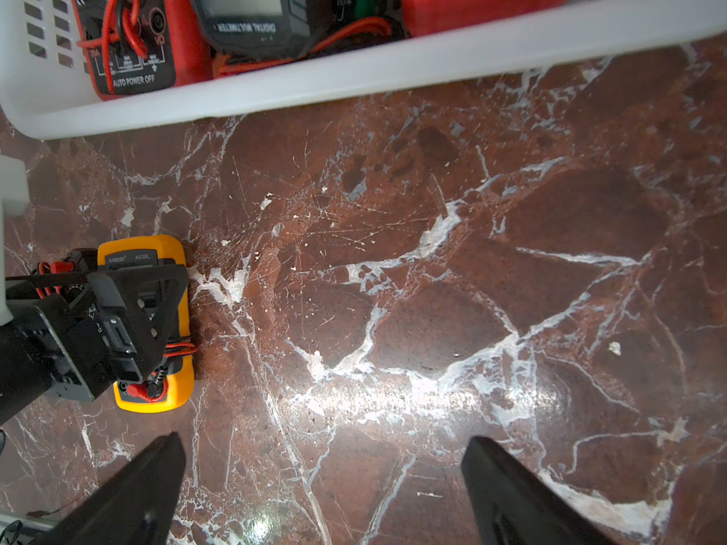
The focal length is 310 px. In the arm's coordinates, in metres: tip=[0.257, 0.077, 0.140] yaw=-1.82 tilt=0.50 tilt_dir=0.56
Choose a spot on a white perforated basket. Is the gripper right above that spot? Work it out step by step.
White perforated basket: at (463, 48)
Spot straight below the gripper: (393, 326)
Error right in the picture ≈ 0.034 m
Error up in the picture ≈ 0.116 m
Picture right, in the arm's axes = (cos(yaw), sin(yaw)) = (cos(-1.82), sin(-1.82)) = (-0.247, -0.969)
Picture up, in the arm's axes = (-sin(yaw), cos(yaw)) = (0.969, -0.247)
Move = error right * picture right + error up * picture up = 0.034 * (-0.247, -0.969) + 0.116 * (0.969, -0.247) = (0.104, -0.062) m
Target = tip + move = (0.257, 0.077) + (0.104, -0.062) = (0.361, 0.015) m
Length of the move = sqrt(0.104^2 + (-0.062)^2) = 0.121 m
Lined up (within 0.02 m)? 0.121 >= 0.02, so no
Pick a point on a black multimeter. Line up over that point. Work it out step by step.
Black multimeter: at (256, 29)
Spot straight below the gripper: (393, 326)
Error right in the picture ≈ -0.049 m
Error up in the picture ≈ 0.144 m
Picture right, in the arm's axes = (cos(yaw), sin(yaw)) = (cos(-1.82), sin(-1.82)) = (-0.247, -0.969)
Picture up, in the arm's axes = (-sin(yaw), cos(yaw)) = (0.969, -0.247)
Move = error right * picture right + error up * picture up = -0.049 * (-0.247, -0.969) + 0.144 * (0.969, -0.247) = (0.152, 0.012) m
Target = tip + move = (0.257, 0.077) + (0.152, 0.012) = (0.409, 0.089) m
Length of the move = sqrt(0.152^2 + 0.012^2) = 0.152 m
Lined up to begin with (within 0.02 m)? 0.152 >= 0.02, so no
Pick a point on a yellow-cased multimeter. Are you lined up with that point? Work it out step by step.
Yellow-cased multimeter: at (160, 248)
Spot straight below the gripper: (393, 326)
Error right in the picture ≈ -0.187 m
Error up in the picture ≈ 0.048 m
Picture right, in the arm's axes = (cos(yaw), sin(yaw)) = (cos(-1.82), sin(-1.82)) = (-0.247, -0.969)
Picture up, in the arm's axes = (-sin(yaw), cos(yaw)) = (0.969, -0.247)
Move = error right * picture right + error up * picture up = -0.187 * (-0.247, -0.969) + 0.048 * (0.969, -0.247) = (0.093, 0.169) m
Target = tip + move = (0.257, 0.077) + (0.093, 0.169) = (0.350, 0.246) m
Length of the move = sqrt(0.093^2 + 0.169^2) = 0.193 m
Lined up (within 0.02 m)? 0.193 >= 0.02, so no
